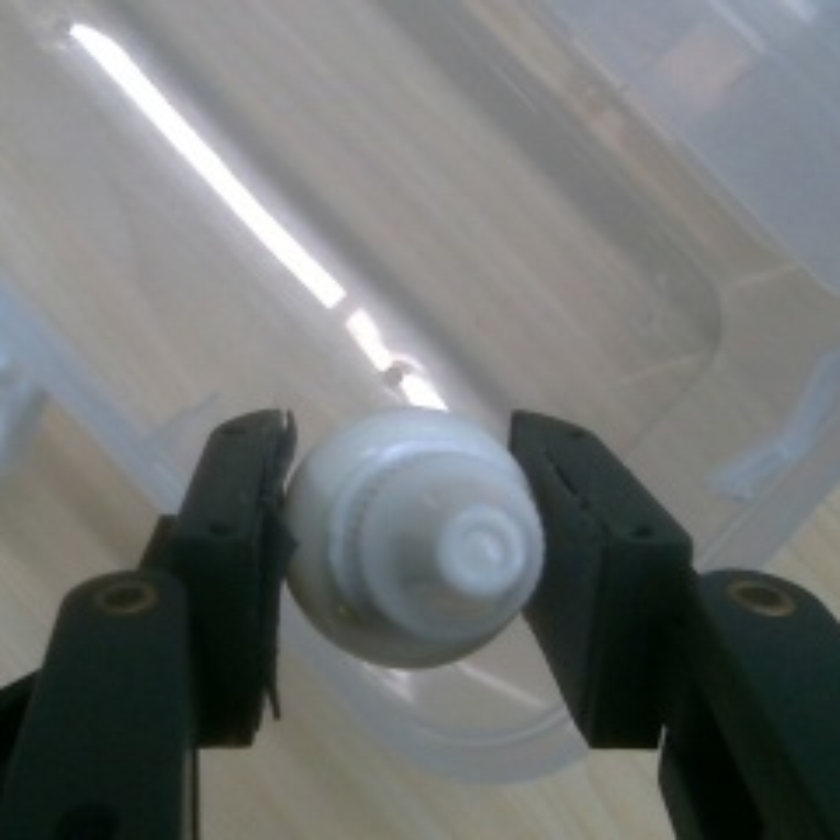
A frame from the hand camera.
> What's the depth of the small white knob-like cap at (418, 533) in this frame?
0.074 m
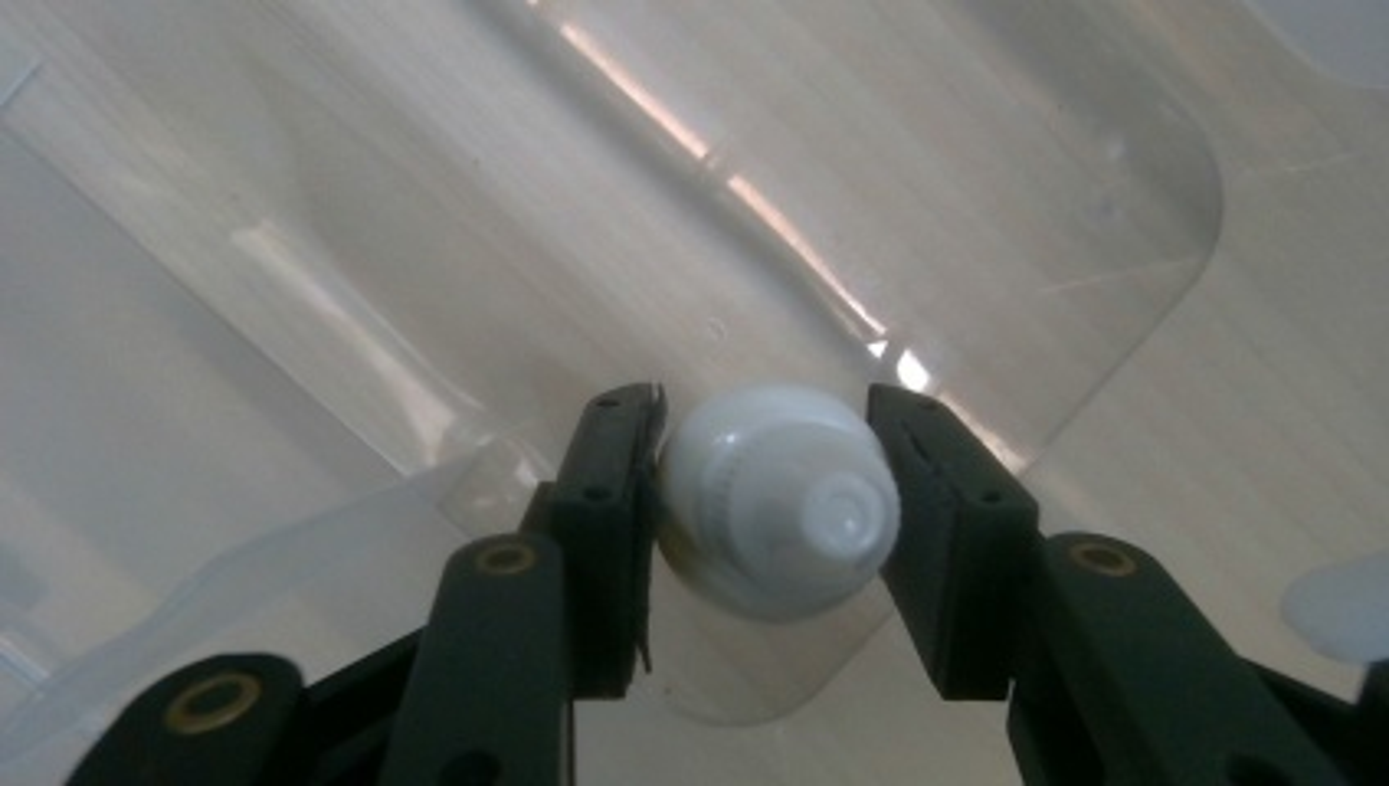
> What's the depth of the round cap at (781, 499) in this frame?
0.073 m
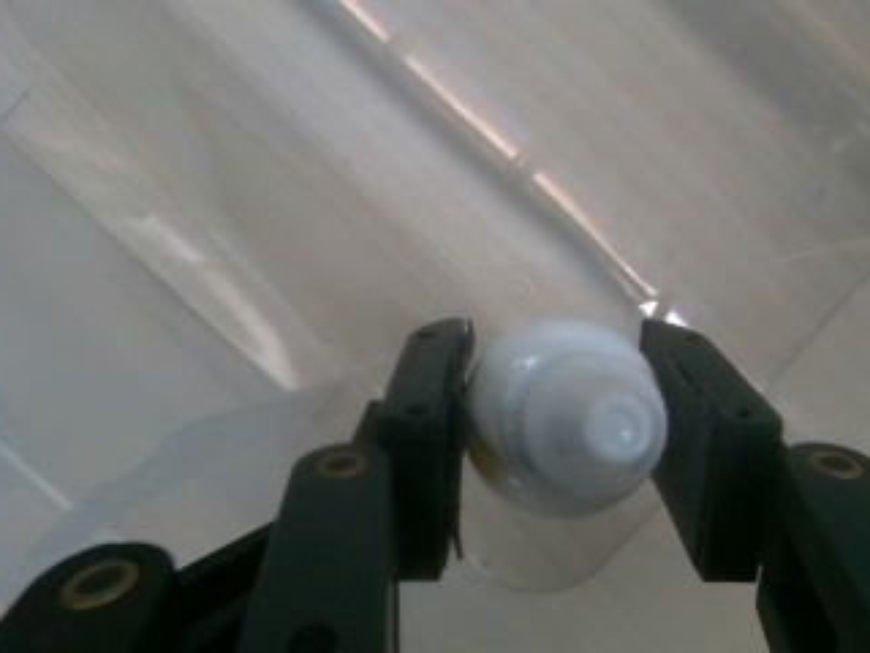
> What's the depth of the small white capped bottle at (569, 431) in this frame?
0.074 m
